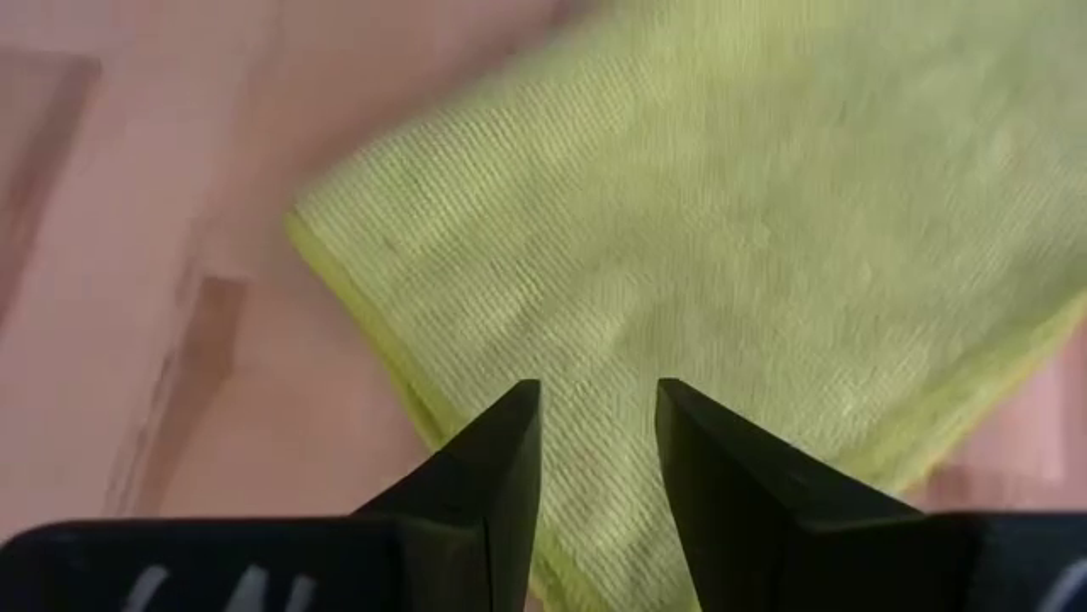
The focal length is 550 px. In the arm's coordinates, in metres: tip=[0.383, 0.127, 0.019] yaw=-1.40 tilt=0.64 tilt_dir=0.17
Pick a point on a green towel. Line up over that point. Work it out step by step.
Green towel: at (749, 201)
Where the gripper would land: (587, 410)
Gap right in the image: about 0.045 m
Gap up in the image: about 0.056 m
Image right, in the arm's axes = (cos(yaw), sin(yaw)) = (cos(-1.40), sin(-1.40)) = (0.170, -0.985)
Image up, in the arm's axes = (-sin(yaw), cos(yaw)) = (0.985, 0.170)
Move = gap right * image right + gap up * image up = 0.045 * (0.170, -0.985) + 0.056 * (0.985, 0.170) = (0.063, -0.035) m
Target = tip + move = (0.383, 0.127) + (0.063, -0.035) = (0.446, 0.092) m
Length of the move = sqrt(0.063^2 + (-0.035)^2) = 0.072 m
Lined up to begin with (within 0.02 m)? 0.072 >= 0.02, so no
